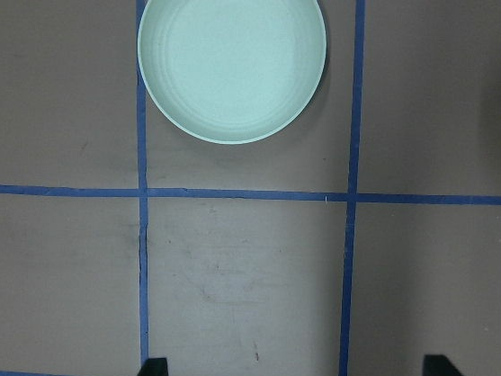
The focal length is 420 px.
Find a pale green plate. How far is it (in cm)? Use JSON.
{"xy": [231, 67], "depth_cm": 46.1}
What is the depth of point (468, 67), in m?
0.445
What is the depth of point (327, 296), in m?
0.487
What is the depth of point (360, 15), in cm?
44.7
